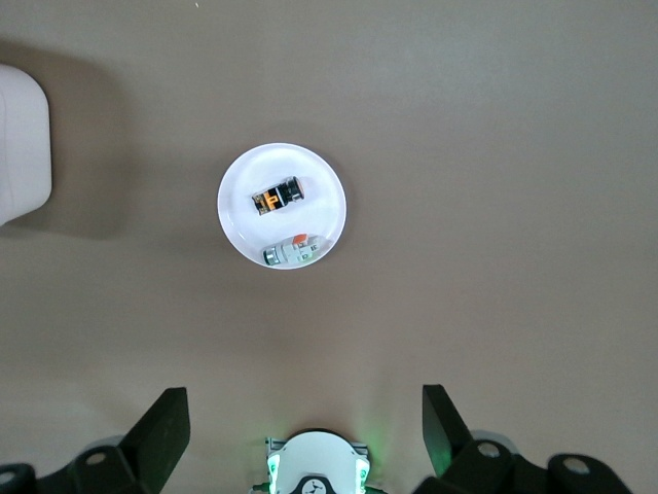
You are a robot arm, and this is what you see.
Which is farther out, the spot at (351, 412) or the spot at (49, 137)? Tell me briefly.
I think the spot at (351, 412).
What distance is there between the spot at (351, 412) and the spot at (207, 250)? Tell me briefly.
Around 14.8 inches, point to point.
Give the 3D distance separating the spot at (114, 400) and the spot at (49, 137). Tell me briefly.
Roughly 18.1 inches.
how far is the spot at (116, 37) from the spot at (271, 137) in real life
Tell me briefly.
9.3 inches
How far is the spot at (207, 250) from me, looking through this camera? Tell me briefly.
It's 24.1 inches away.
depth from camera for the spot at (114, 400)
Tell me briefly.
28.1 inches from the camera.
